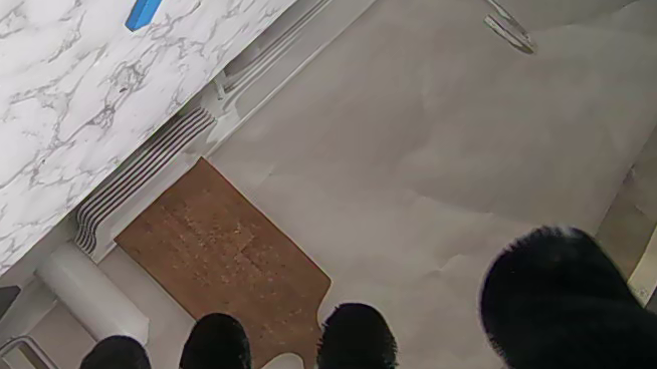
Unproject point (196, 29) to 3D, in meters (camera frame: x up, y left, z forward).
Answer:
(0.131, 0.111, 0.448)

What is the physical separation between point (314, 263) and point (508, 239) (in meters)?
0.28

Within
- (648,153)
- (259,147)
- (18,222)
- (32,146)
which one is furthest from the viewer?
(648,153)

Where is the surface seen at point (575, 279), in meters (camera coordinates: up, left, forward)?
(-0.012, -0.030, 0.079)

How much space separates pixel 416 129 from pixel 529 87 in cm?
19.7

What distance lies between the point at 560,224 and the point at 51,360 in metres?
0.73

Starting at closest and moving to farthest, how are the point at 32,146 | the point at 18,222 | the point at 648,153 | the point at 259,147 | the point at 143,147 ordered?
the point at 32,146 < the point at 18,222 < the point at 143,147 < the point at 259,147 < the point at 648,153

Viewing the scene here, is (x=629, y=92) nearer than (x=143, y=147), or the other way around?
(x=143, y=147)

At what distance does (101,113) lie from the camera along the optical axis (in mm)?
407

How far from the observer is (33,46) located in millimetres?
242

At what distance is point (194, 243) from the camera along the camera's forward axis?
29.13 inches

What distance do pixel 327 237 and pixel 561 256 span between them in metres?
0.71

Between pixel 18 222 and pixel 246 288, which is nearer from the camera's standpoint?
pixel 18 222

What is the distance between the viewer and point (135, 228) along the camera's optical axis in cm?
71.8

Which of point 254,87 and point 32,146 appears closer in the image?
point 32,146

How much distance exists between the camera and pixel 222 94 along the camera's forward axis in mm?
728

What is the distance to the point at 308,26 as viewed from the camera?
0.79m

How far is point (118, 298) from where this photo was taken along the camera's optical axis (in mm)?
687

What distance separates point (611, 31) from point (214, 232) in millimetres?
707

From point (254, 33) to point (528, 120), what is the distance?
454mm

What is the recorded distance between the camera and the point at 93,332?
0.68m

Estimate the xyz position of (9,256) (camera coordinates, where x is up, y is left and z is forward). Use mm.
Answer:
(-75, 324, 508)

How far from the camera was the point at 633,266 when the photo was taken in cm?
81.4
